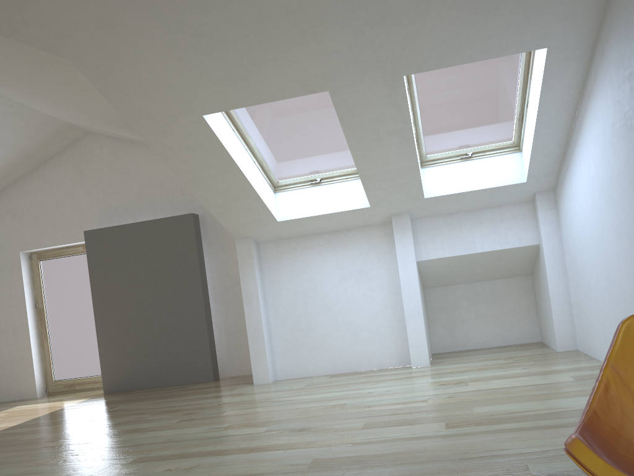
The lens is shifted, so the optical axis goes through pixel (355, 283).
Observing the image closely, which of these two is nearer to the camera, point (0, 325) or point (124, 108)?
point (124, 108)

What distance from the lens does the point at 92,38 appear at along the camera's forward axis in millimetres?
3663

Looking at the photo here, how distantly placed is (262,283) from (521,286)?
3205mm

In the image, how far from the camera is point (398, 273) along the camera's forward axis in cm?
630

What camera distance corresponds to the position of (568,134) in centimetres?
498

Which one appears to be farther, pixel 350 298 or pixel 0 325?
pixel 0 325

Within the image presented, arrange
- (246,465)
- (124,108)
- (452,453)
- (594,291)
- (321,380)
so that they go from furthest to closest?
1. (321,380)
2. (594,291)
3. (124,108)
4. (246,465)
5. (452,453)

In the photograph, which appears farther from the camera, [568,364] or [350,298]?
[350,298]

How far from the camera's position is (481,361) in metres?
5.93

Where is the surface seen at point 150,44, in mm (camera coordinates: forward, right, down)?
(3744, -1392, -1625)

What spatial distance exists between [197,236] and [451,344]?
3.64m

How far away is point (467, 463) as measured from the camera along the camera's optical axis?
2706 mm

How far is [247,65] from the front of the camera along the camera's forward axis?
3.97 m

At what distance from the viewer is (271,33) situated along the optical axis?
3.72 meters

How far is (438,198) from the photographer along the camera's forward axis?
5867mm

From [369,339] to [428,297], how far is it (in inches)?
45.7

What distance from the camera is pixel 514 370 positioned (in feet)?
16.7

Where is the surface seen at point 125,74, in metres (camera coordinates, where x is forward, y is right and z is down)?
(3.98, -1.66, -1.51)

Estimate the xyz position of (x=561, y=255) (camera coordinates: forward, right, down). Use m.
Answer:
(5.84, 2.20, -0.30)

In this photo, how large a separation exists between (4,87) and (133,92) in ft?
8.47

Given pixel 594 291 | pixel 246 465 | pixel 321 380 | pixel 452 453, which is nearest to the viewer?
pixel 452 453

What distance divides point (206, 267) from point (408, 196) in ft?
10.6

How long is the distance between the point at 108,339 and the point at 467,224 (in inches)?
197
